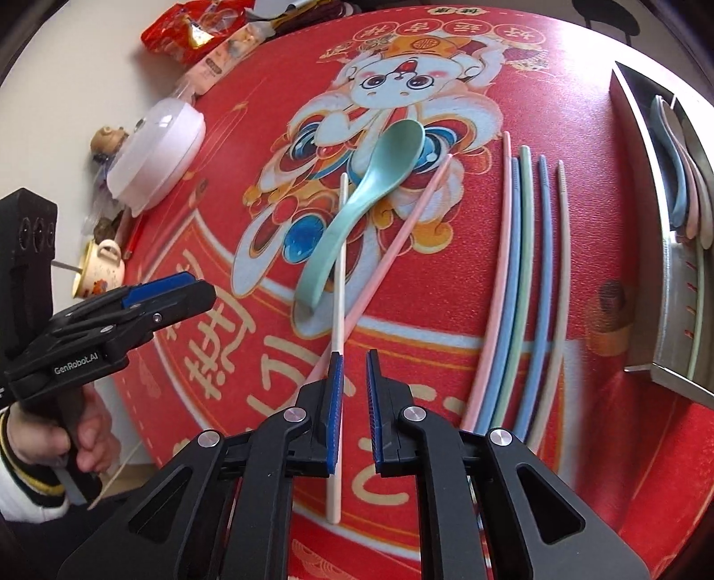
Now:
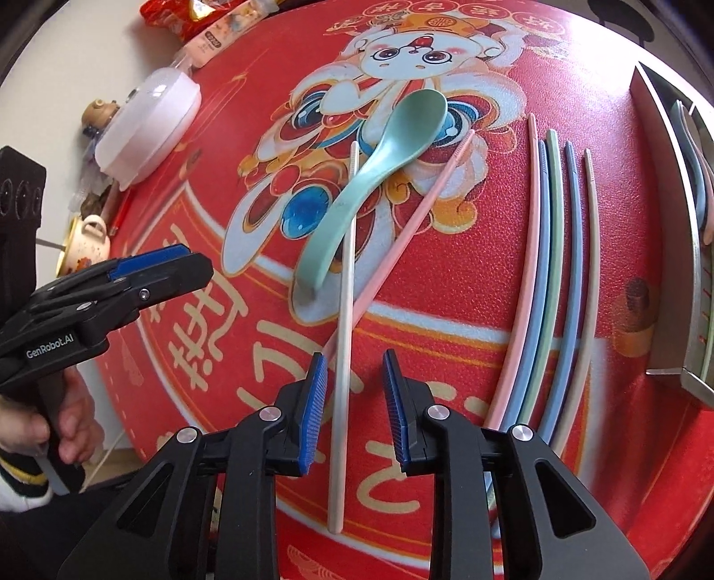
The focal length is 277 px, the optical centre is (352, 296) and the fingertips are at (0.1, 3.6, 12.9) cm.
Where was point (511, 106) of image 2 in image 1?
[488, 126]
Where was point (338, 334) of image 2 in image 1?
[332, 345]
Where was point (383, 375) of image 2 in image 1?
[366, 379]
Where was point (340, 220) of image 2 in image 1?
[331, 246]
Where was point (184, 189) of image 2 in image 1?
[194, 217]
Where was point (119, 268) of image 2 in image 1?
[131, 296]
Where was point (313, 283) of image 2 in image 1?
[310, 302]
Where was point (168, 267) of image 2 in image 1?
[178, 294]
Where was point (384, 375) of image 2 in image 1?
[367, 378]
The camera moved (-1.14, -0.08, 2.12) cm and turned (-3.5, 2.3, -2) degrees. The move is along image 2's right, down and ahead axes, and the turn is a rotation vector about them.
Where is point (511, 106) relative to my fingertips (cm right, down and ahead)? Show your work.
Same point in image 1: (488, 126)
Lens distortion: too large to triangulate
Estimated depth ≈ 13.4 cm
Right of the camera ≈ 11.1 cm
Down from the camera ≈ -13.2 cm
Offset = (right, down, depth) - fingertips = (11.1, -13.2, 13.4) - (0.1, 3.6, 12.9) = (11.0, -16.8, 0.5) cm
Between the fingers? no
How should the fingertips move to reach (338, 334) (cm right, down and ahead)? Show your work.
Same point in image 1: (332, 345)
Lens distortion: small
Without the rotation = (332, 345) rotated by (3.5, -2.3, 2) degrees = (320, 327)
Disparity in x = 320 - 338 = -18 px
Pixels from centre = 320 - 352 = -32 px
Depth = (focal length * move right - pixels from centre * move ahead) / disparity = (277 * (-1.14) - (-32) * 2.12) / (-18) = (-315.78 - (-67.84)) / (-18) = -247.94 / (-18) = 13.8 cm
Right of the camera = (x - centre x) * depth / focal length = (338 - 352) * 13.8 / 277 = -0.7 cm
Down from the camera = (y - centre y) * depth / focal length = (334 - 296) * 13.8 / 277 = 1.9 cm
Offset = (right, down, depth) - fingertips = (-0.7, 1.9, 13.8) - (0.1, 3.6, 12.9) = (-0.8, -1.7, 0.9) cm
Between the fingers? maybe
